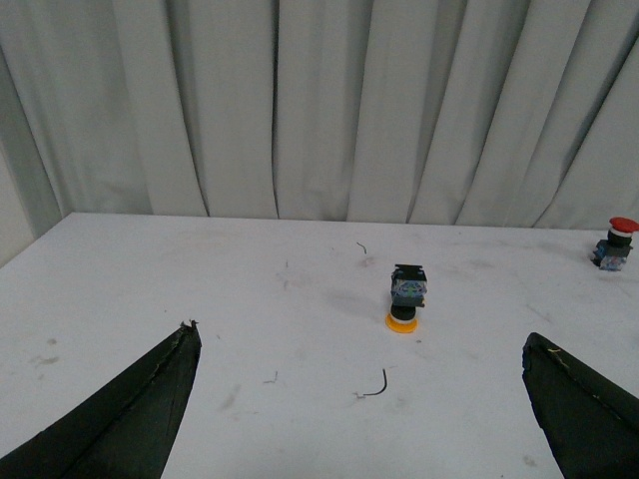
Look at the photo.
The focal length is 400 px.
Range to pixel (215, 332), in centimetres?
46.1 centimetres
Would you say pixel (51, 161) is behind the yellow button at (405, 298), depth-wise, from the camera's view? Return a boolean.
true
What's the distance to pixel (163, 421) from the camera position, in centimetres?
8.2 centimetres
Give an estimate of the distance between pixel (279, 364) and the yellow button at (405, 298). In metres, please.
0.156 metres
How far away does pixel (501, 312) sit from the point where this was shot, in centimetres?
51.0 centimetres
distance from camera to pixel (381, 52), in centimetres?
52.4 centimetres
